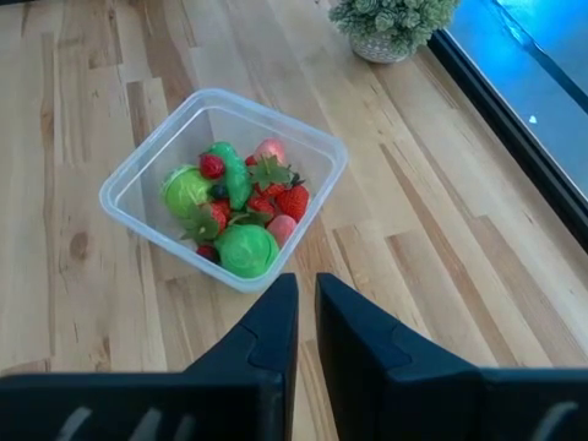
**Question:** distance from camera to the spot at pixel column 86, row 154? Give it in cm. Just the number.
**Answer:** 43.6

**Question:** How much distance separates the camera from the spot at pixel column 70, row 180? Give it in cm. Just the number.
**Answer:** 41.5

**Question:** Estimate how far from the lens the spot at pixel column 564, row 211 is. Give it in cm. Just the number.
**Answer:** 43.8

